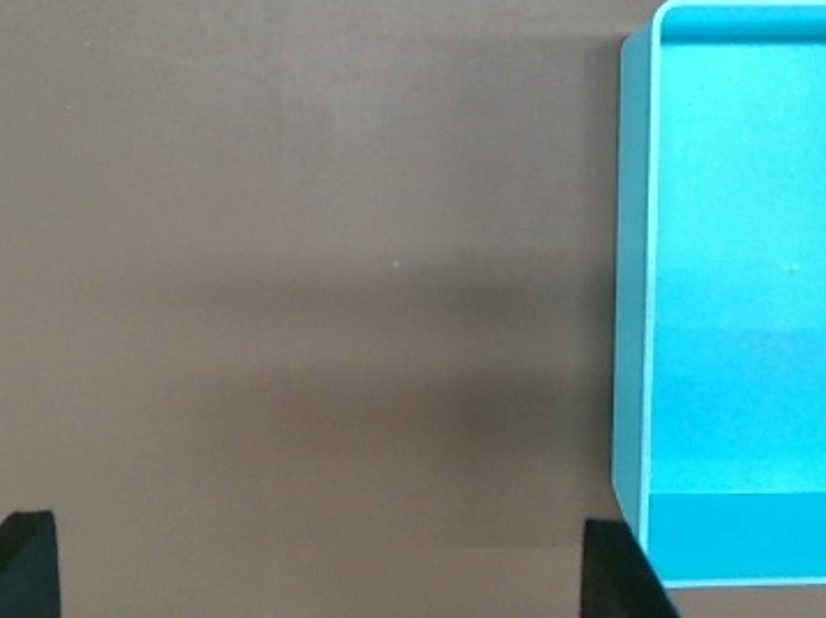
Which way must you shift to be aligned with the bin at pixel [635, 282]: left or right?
right
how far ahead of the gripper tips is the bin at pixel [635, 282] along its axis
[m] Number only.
0.352
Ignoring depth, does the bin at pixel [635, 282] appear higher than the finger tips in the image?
yes
